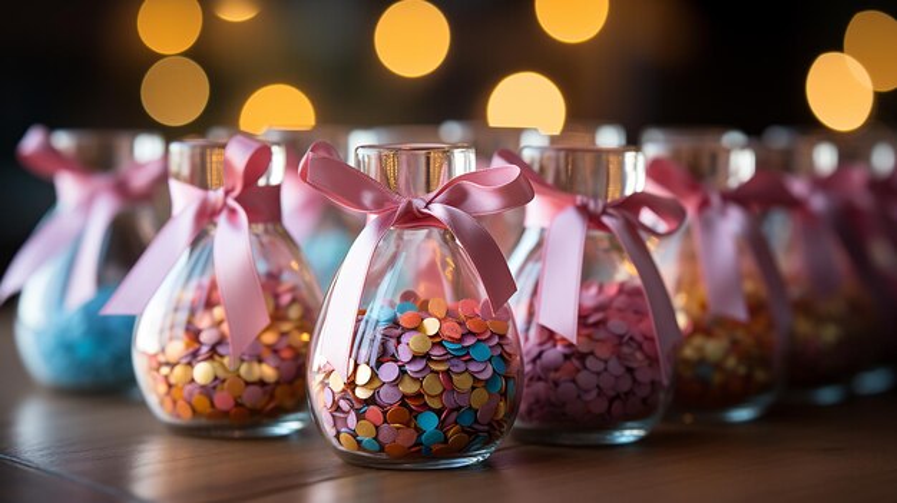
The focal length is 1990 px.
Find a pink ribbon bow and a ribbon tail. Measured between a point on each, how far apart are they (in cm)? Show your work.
Pink ribbon bow: at (406, 217), depth ~ 62.8 cm
Ribbon tail: at (651, 290), depth ~ 66.3 cm
Difference in the image plane ~ 8.4 cm
Depth difference = 66.3 - 62.8 = 3.5 cm
Straight-line distance = sqrt(difference in the image plane**2 + depth difference**2) = sqrt(8.4**2 + 3.5**2) = 9.1 cm
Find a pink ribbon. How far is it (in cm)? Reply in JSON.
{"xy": [571, 252], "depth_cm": 66.0}
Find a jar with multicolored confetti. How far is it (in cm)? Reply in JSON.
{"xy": [416, 311], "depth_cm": 61.9}
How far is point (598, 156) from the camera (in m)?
0.668
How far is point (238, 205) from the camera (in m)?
0.670
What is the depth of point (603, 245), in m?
0.678
